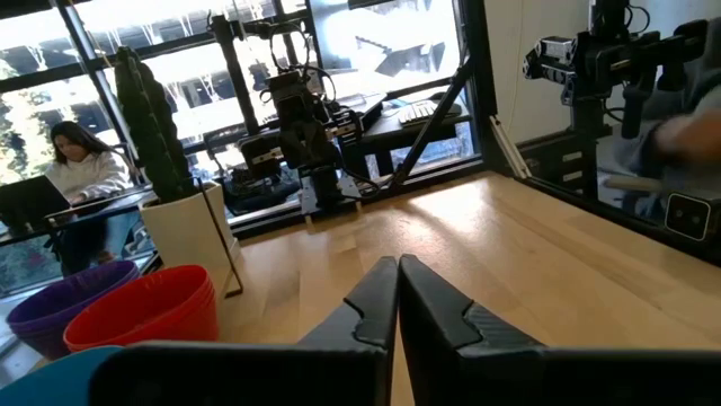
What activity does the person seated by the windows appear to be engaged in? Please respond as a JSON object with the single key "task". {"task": "using a laptop"}
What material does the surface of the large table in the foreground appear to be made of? The tabletop appears to be made of light-coloured wood.
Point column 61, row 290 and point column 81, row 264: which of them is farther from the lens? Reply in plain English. Point column 81, row 264 is the more distant one.
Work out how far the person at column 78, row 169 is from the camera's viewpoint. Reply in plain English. I'd say 95.3 inches.
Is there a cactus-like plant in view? Yes, there is.
